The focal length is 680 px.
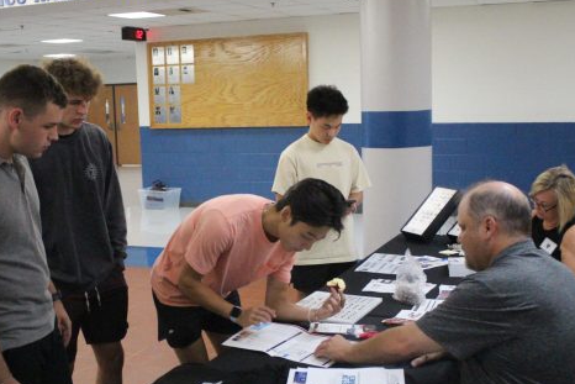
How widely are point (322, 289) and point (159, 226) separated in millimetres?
5844

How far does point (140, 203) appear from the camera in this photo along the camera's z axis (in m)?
10.3

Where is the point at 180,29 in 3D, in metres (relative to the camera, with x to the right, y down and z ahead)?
(-1.51, -2.29, 9.65)

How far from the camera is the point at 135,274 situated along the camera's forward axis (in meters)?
6.17

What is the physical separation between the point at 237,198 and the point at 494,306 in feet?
3.21

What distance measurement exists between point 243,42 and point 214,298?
7320mm

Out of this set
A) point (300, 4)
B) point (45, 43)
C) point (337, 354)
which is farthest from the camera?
point (45, 43)

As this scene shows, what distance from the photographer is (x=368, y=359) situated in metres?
2.04

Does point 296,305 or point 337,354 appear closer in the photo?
point 337,354

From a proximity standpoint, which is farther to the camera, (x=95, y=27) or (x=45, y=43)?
(x=45, y=43)

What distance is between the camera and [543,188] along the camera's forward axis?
322cm

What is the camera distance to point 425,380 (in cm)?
198

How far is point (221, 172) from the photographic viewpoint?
9.71 metres

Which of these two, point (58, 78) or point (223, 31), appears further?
point (223, 31)

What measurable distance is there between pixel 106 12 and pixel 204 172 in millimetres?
2786

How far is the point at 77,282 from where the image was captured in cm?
261

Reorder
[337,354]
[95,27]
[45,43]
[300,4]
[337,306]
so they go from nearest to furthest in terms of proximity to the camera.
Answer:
[337,354] < [337,306] < [300,4] < [95,27] < [45,43]

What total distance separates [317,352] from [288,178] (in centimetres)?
173

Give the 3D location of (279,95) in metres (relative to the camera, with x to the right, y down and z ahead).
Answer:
(-0.11, -1.29, 9.22)

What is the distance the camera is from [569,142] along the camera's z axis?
8.16m

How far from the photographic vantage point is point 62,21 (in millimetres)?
8496

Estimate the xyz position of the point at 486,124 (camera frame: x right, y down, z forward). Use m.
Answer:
(2.43, -0.83, 8.46)

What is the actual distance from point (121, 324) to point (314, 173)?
55.6 inches
